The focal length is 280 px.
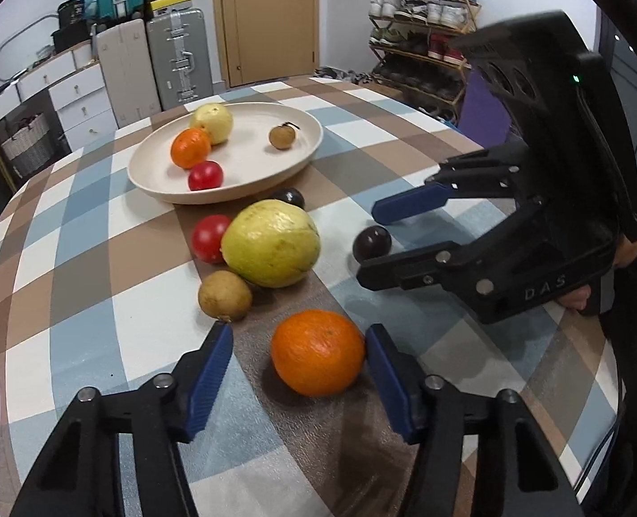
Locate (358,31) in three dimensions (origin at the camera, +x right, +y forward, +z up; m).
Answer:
(0.388, 1.717, 1.923)

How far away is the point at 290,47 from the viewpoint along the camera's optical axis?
2.000 m

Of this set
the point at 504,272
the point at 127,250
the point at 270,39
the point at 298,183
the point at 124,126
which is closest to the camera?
the point at 504,272

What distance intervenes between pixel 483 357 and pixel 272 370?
0.444 feet

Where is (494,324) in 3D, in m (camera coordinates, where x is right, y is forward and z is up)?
(0.127, 0.164, -0.047)

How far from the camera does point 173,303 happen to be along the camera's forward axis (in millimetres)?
168

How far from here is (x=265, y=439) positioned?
0.390ft

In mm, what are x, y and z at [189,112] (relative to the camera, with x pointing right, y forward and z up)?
(-226, 401, 262)

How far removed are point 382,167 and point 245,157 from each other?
151mm

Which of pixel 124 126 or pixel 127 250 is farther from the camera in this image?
pixel 124 126

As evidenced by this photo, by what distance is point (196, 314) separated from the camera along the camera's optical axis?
0.164 m

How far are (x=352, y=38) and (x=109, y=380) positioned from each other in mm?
2671

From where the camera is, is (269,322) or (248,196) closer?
(269,322)

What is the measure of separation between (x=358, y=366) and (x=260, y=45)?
104.03 inches

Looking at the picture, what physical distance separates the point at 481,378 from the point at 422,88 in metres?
1.810

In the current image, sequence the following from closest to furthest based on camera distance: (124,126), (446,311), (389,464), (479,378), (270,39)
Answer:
(389,464), (479,378), (446,311), (124,126), (270,39)

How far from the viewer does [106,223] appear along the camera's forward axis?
0.705 feet

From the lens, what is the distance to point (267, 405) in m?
0.132

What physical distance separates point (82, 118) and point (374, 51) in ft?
6.943

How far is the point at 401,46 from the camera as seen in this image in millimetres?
1350

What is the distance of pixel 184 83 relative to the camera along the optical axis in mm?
1354

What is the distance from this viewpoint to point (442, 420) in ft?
0.196

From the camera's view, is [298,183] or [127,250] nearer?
[127,250]
